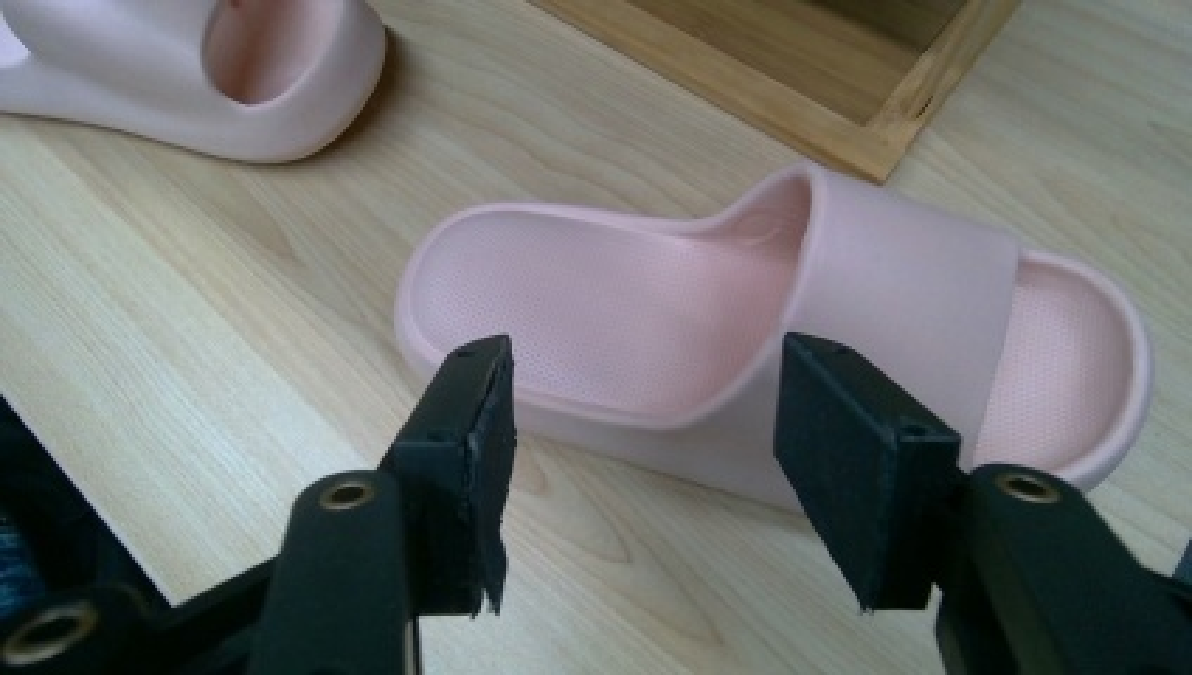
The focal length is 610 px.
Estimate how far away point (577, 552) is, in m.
0.218
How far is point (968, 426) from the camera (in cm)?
17.3
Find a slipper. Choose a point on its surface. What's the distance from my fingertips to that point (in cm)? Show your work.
Where the fingertips would meet: pixel (643, 373), depth: about 11.2 cm
Slipper: pixel (648, 307), depth: about 22.1 cm
Forward = object depth - fingertip depth = 22.1 - 11.2 = 10.9 cm
Right of the fingertips: about 1.0 cm
Down from the fingertips: about -1.7 cm
Straight-line distance = sqrt(forward^2 + right^2 + down^2) = sqrt(10.9^2 + 1.0^2 + (-1.7)^2) = 11.1 cm
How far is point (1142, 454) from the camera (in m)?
0.218
